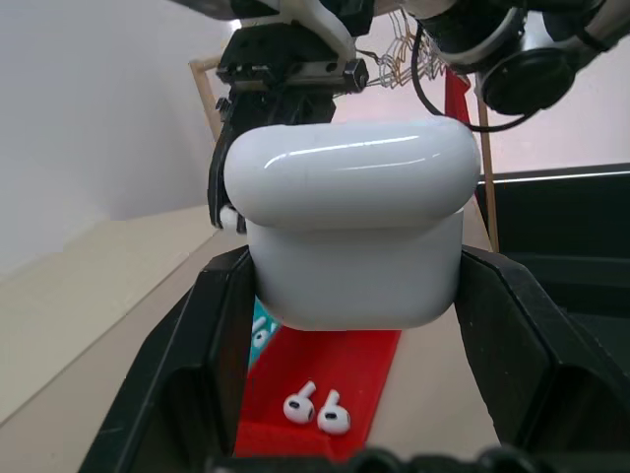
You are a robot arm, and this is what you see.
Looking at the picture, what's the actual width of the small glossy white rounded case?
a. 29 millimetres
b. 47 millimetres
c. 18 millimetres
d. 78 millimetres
b
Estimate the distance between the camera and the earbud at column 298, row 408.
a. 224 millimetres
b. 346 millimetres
a
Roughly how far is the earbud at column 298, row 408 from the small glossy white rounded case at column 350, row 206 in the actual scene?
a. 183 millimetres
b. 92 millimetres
a
